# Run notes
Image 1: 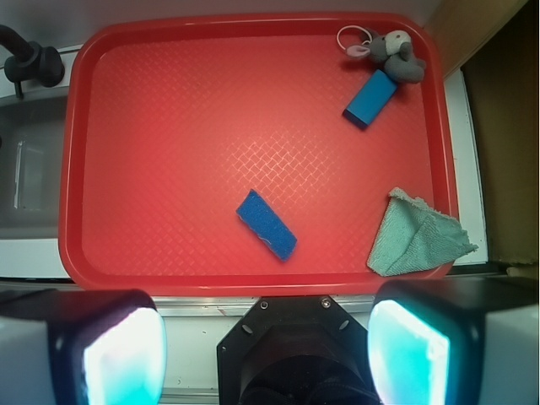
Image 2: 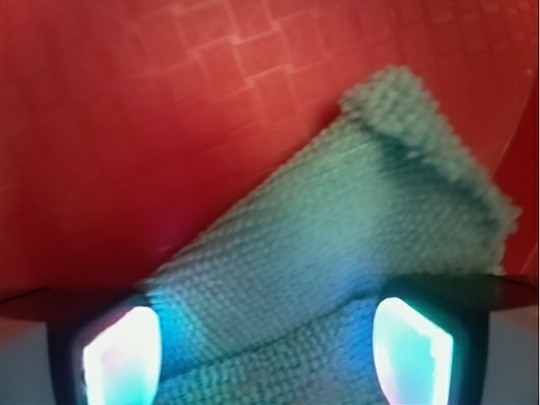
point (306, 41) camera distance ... 6.6 centimeters
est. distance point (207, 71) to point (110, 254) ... 5.1 centimeters
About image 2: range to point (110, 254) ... 7.0 centimeters
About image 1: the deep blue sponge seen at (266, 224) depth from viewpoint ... 29.4 centimeters
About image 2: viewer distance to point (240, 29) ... 6.3 centimeters
